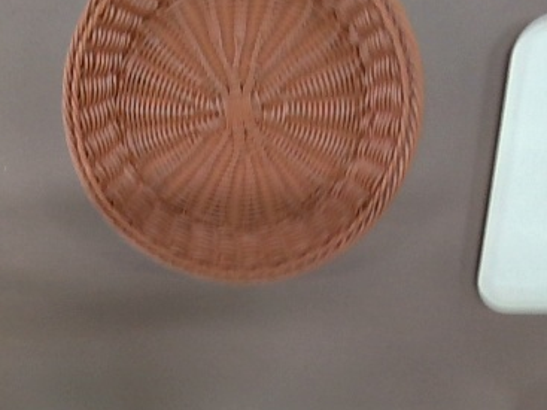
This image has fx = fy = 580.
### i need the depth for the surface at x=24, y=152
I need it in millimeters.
about 537 millimeters

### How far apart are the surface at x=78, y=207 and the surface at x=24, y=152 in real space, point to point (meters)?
about 0.071 meters

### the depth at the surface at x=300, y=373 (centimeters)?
about 60.2 centimeters

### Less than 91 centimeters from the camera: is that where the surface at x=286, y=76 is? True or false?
true

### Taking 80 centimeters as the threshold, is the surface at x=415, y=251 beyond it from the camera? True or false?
false

